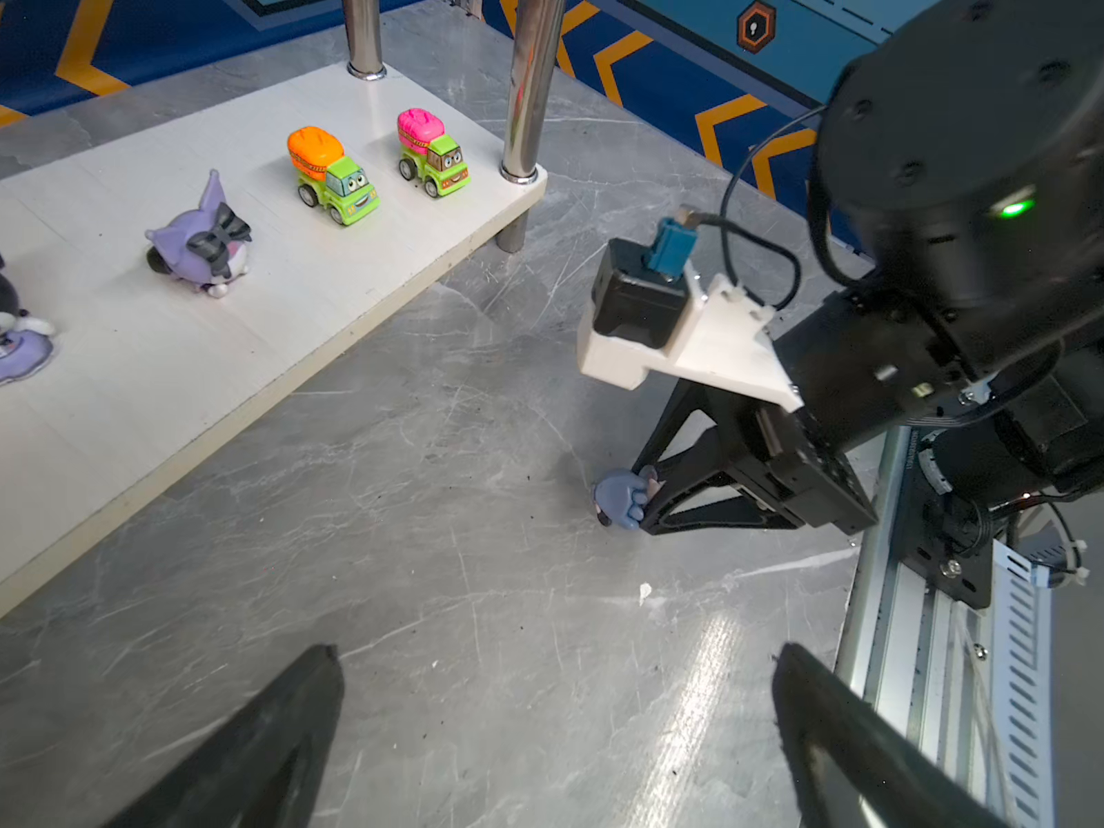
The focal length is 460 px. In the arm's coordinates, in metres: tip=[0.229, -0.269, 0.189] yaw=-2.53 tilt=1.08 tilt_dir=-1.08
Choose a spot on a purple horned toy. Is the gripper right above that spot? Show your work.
Purple horned toy: at (199, 251)
Spot straight below the gripper: (487, 712)
Error right in the image: about -0.157 m
Error up in the image: about 0.169 m
Image right, in the arm's axes = (cos(yaw), sin(yaw)) = (cos(-2.53), sin(-2.53)) = (-0.819, -0.574)
Image up, in the arm's axes = (-sin(yaw), cos(yaw)) = (0.574, -0.819)
Move = error right * image right + error up * image up = -0.157 * (-0.819, -0.574) + 0.169 * (0.574, -0.819) = (0.226, -0.048) m
Goal = tip + move = (0.229, -0.269) + (0.226, -0.048) = (0.455, -0.317) m
Distance to move = sqrt(0.226^2 + (-0.048)^2) = 0.231 m
Lined up (within 0.02 m)? 0.231 >= 0.02, so no
